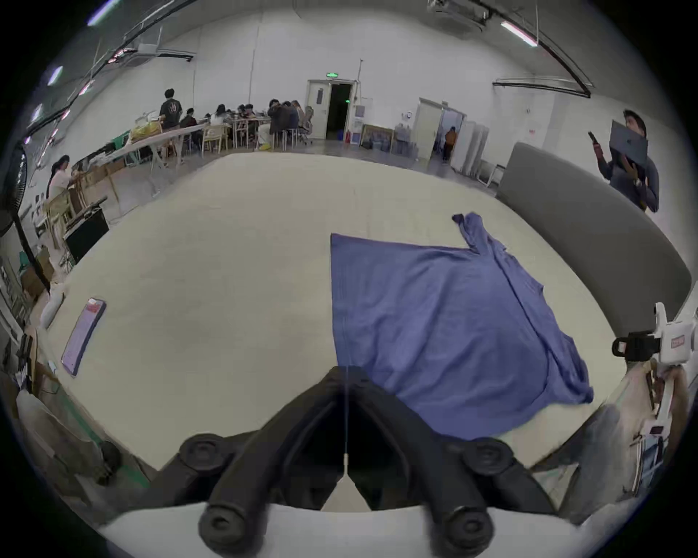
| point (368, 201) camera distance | 63.9 cm |
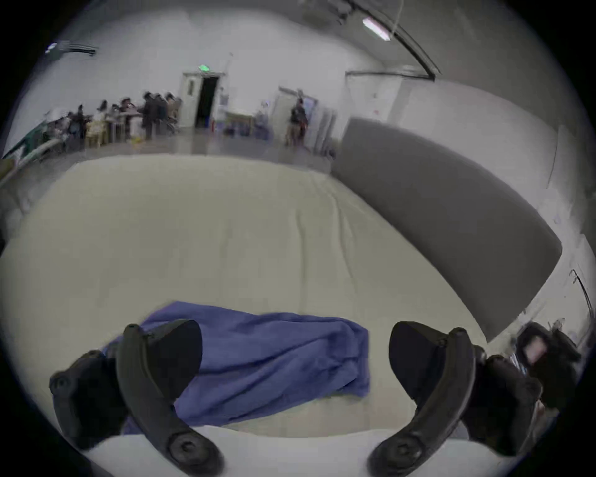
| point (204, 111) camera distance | 486.0 cm |
